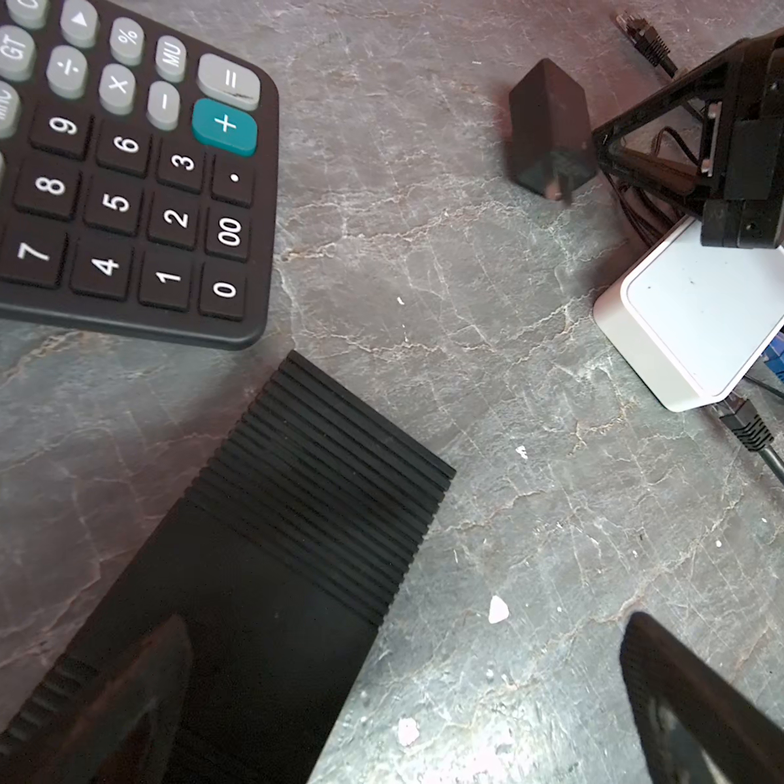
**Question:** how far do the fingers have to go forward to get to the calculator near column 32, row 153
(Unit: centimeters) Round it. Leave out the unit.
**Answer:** 9

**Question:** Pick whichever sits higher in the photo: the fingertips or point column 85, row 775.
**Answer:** the fingertips

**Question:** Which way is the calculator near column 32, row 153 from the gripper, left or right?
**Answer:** left

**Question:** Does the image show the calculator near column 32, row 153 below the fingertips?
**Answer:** no

